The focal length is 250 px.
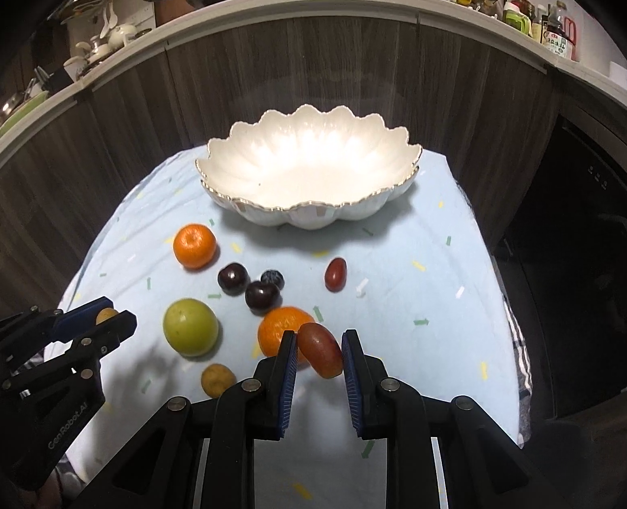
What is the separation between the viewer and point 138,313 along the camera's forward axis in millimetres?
212

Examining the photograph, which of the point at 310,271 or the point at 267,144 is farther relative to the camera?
the point at 267,144

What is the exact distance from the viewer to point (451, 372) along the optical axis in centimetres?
16.0

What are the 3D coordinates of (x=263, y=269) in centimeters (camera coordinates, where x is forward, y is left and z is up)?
(24.5, 4.9, -1.5)

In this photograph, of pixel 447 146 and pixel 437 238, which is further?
pixel 447 146

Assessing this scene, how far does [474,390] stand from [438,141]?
58.1cm

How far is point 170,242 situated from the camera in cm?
27.7

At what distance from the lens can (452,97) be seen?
16.85 inches

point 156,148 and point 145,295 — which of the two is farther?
point 156,148

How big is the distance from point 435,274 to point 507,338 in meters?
0.10

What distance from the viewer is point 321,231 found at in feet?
0.90

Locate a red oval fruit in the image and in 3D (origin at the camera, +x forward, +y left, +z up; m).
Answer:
(320, 355), at (0.105, -0.003, -0.045)

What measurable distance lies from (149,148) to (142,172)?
114mm

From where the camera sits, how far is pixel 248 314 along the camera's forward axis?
21.2 centimetres

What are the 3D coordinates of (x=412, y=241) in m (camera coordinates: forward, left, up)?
(0.255, -0.106, 0.016)

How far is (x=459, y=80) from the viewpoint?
389 mm

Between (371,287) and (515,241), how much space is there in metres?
0.68

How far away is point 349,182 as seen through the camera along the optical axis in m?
0.33

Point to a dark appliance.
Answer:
(579, 257)
